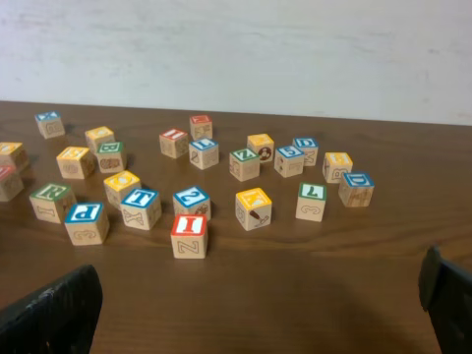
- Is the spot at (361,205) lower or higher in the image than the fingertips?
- Higher.
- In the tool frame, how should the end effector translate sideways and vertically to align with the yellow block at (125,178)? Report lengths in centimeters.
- 14.9 cm left and 8.0 cm down.
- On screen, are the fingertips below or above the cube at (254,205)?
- Below.
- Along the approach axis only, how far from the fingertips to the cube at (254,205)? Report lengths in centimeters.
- ~21.4 cm.
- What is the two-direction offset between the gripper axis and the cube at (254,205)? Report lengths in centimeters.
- 0.4 cm left and 9.3 cm down.
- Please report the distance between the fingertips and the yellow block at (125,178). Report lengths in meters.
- ~0.302 m.
